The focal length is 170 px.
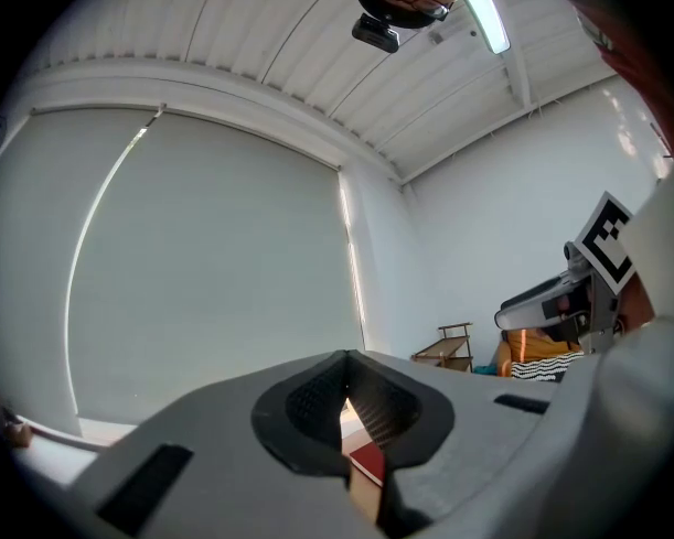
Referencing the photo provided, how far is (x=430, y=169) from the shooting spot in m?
1.857

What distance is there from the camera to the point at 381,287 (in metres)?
1.167

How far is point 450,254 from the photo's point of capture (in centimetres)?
165.2

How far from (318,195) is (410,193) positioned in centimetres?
143.6

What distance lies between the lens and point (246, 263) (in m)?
0.830

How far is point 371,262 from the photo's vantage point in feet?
4.105

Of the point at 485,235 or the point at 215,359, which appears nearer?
the point at 215,359

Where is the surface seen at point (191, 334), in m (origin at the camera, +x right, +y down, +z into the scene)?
(-0.646, 0.289, 0.572)

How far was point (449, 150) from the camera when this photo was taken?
1.528 metres

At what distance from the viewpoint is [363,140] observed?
162.6cm

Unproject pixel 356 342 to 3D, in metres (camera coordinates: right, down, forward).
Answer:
(0.143, 0.532, 1.146)

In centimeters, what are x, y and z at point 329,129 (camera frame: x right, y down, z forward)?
(-7.8, -132.6, 129.4)

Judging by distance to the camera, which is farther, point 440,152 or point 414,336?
point 440,152

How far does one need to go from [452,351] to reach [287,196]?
1.708 m

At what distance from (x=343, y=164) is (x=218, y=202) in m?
1.323

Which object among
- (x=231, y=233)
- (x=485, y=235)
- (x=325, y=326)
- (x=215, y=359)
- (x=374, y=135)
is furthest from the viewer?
(x=374, y=135)

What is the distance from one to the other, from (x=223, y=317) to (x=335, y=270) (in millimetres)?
785

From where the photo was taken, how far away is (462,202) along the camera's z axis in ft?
5.116

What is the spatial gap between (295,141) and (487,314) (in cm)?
250.9

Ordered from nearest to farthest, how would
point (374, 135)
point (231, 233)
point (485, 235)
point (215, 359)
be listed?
point (215, 359) → point (231, 233) → point (485, 235) → point (374, 135)

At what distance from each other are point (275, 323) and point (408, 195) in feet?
7.336

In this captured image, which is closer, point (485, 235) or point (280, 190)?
point (280, 190)

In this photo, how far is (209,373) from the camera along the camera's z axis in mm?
565
